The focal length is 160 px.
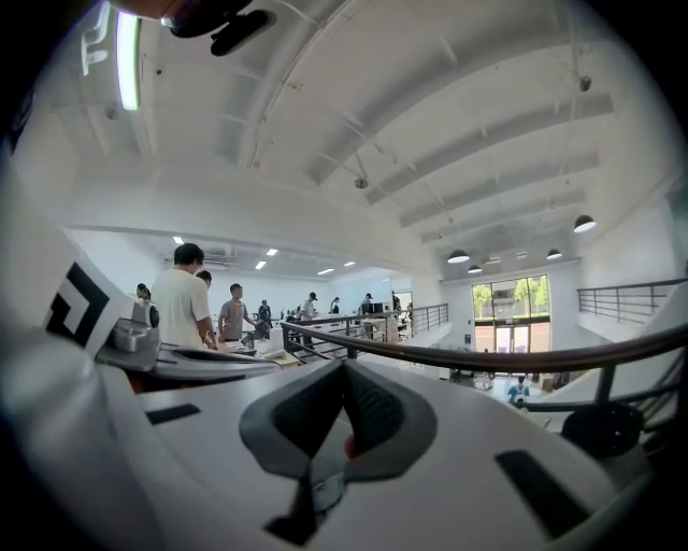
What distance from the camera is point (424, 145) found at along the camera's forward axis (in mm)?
2134

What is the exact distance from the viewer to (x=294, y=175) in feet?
8.26

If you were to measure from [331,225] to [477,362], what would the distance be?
2.94 meters

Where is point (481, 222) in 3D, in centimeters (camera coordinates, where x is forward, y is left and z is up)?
(383.3, -403.8, 167.3)

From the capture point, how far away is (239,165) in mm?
1925

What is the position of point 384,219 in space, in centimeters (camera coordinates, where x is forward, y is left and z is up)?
(413.5, -105.6, 159.8)

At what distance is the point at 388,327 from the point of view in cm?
404.2

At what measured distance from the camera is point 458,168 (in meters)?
2.49

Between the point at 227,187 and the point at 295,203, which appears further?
the point at 295,203

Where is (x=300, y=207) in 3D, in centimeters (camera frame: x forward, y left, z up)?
(259.6, 76.5, 122.6)

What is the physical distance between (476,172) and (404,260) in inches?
113.25

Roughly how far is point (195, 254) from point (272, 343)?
1154 millimetres

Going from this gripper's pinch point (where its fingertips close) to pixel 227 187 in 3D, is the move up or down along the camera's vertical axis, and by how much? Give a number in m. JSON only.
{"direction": "up", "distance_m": 1.367}

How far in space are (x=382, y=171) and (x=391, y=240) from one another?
1.86 m

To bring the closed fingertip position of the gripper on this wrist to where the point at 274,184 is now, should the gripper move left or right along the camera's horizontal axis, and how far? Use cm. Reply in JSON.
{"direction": "left", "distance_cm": 114.9}

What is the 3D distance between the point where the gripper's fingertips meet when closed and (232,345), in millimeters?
2227

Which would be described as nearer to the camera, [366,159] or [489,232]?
[366,159]

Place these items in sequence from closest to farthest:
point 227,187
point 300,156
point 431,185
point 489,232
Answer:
point 227,187 < point 300,156 < point 431,185 < point 489,232

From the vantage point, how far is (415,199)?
3629 mm

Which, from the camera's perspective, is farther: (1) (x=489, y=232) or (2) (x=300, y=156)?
(1) (x=489, y=232)

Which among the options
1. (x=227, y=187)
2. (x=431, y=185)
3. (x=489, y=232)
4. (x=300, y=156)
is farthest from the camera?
(x=489, y=232)

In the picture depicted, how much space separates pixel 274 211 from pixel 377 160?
2.02 m

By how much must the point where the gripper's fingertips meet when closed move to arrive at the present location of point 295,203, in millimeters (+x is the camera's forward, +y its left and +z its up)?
(2433, 839, 1318)

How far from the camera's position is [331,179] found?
9.110 feet

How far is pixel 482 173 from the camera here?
248.4cm

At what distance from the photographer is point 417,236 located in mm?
5303

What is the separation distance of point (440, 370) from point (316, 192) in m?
8.24
